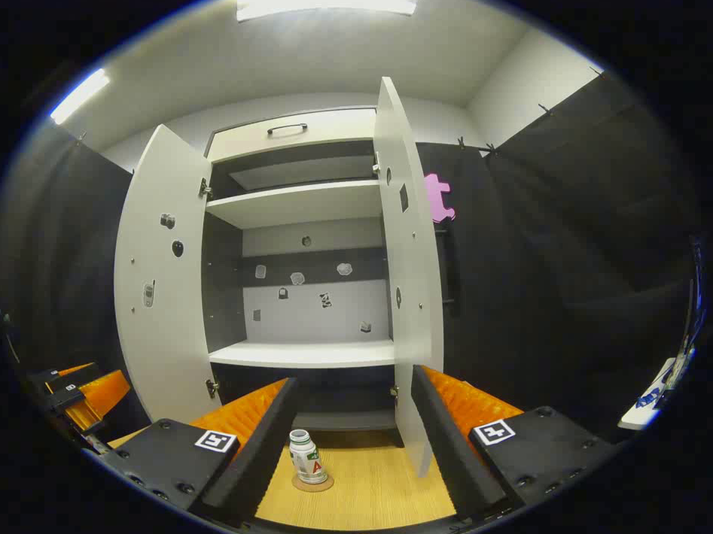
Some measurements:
The depth of the point at (x=482, y=347) is 95cm.
The depth of the point at (x=501, y=356) is 93cm.
The depth of the point at (x=460, y=217) is 104cm.
The depth of the point at (x=157, y=348) is 34cm.
The depth of the point at (x=196, y=256) is 52cm.
